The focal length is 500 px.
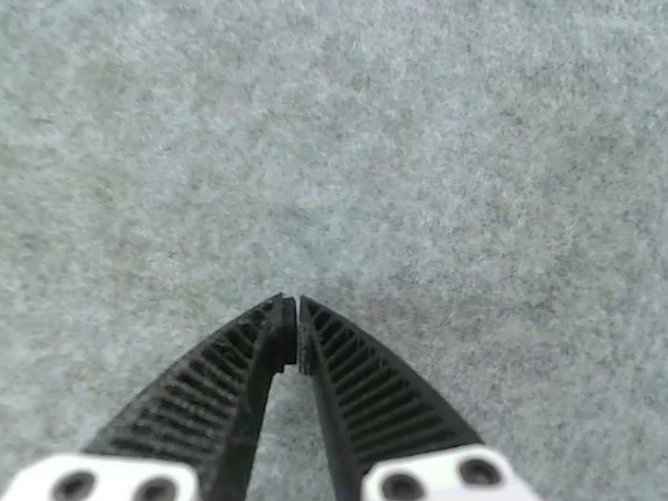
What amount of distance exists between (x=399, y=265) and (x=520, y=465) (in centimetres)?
6.6

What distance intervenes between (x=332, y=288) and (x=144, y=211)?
2.18 inches

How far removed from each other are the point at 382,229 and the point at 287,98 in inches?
1.80

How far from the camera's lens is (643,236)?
15.0 cm

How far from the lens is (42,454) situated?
128mm

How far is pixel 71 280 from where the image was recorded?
0.430 feet

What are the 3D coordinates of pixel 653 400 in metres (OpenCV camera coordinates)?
(0.094, 0.044, 0.148)

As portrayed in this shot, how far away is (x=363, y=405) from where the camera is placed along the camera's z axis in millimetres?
91

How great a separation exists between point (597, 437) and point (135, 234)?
142 millimetres

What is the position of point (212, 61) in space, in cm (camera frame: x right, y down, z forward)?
(-3.4, -5.3, 13.8)

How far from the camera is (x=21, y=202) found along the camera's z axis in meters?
0.130

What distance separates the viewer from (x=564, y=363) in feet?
0.478

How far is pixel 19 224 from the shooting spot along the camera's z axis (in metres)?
0.130

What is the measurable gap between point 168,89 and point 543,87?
0.356 ft

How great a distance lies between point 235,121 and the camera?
0.138 m

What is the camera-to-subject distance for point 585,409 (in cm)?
14.6

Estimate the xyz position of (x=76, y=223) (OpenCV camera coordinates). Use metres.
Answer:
(-0.068, -0.007, 0.132)

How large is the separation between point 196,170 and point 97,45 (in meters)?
0.043
